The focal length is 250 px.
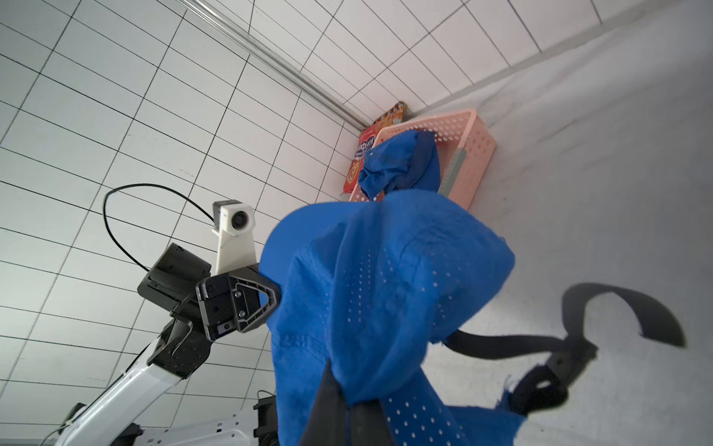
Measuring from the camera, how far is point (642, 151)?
0.269m

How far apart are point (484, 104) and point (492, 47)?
0.306 ft

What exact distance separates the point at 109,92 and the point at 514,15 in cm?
85.2

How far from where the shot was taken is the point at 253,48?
2.327 feet

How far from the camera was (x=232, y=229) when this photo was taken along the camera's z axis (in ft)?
0.886

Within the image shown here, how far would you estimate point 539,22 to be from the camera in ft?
1.308

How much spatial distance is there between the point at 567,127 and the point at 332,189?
623mm

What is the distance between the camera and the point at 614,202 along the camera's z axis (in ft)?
0.900

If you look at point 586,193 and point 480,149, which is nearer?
point 586,193

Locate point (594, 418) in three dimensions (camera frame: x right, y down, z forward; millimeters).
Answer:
(233, 170, 233)

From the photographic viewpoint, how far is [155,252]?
2.088 feet

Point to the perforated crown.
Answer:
[386,278]

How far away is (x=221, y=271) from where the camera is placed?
0.917ft

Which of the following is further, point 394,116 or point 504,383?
point 394,116

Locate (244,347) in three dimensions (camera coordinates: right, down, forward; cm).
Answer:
(-30.5, 34.8, 74.8)

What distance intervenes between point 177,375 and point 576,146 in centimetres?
59.0

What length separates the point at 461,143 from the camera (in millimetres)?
380

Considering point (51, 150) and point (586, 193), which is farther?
point (51, 150)
